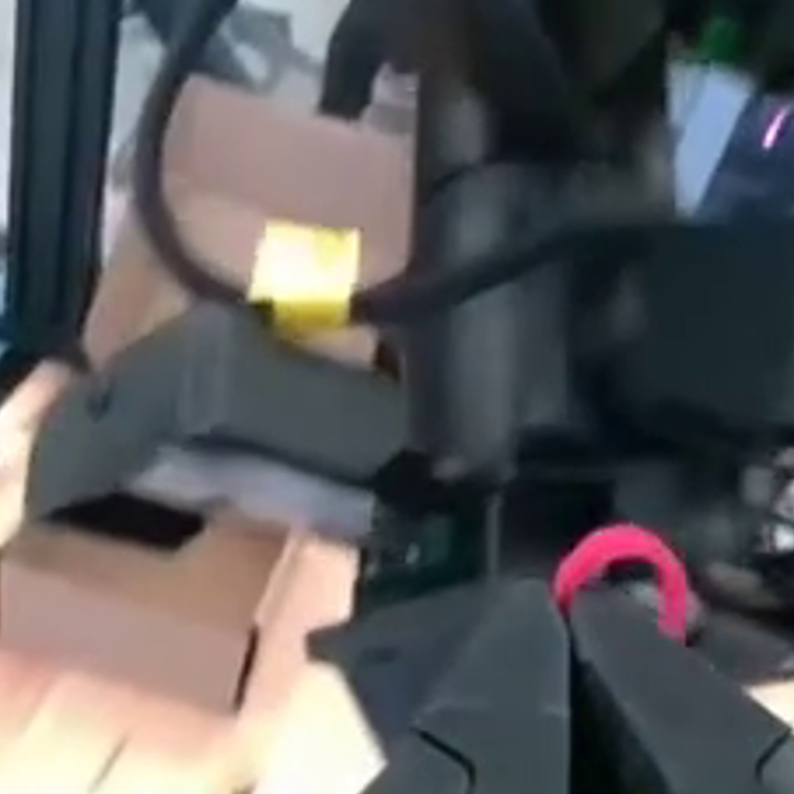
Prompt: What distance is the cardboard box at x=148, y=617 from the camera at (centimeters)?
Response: 42.9 cm

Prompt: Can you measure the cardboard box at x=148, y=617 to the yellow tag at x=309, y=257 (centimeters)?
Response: 29.3 cm

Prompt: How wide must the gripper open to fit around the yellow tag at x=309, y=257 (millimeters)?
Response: 15 mm

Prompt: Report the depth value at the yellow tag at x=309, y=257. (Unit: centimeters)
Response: 16.6 cm

